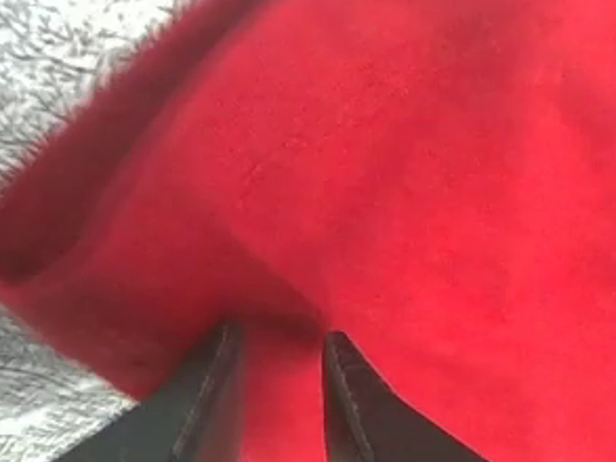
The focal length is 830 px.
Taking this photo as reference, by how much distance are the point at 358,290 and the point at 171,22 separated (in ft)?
0.20

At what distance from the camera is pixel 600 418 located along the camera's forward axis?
20.2 centimetres

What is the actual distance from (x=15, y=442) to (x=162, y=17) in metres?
0.08

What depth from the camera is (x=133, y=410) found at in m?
0.10

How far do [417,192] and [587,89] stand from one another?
0.04 meters

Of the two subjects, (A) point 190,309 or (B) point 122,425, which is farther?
(A) point 190,309

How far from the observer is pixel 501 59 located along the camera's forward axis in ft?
0.46

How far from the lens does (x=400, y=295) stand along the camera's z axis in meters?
0.16

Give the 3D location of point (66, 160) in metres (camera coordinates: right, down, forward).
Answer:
(-0.036, -0.011, 0.123)

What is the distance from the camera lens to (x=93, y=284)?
0.435 feet

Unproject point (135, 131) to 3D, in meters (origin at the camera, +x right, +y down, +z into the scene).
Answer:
(-0.026, -0.015, 0.125)

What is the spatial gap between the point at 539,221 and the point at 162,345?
0.08m

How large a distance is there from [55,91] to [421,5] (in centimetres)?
5.7

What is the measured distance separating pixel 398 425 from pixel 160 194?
0.06 m

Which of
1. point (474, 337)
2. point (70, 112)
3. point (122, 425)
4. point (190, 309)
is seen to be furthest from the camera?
point (474, 337)

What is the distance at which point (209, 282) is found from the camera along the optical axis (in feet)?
0.47

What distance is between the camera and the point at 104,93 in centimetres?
12.0

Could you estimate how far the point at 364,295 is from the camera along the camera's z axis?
0.16 metres

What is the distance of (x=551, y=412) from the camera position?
194 mm

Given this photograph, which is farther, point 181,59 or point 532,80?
point 532,80

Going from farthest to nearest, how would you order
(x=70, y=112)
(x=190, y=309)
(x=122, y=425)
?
(x=190, y=309)
(x=70, y=112)
(x=122, y=425)

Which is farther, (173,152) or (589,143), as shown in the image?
(589,143)

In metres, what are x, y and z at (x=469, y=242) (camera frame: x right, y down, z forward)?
(0.031, 0.002, 0.159)
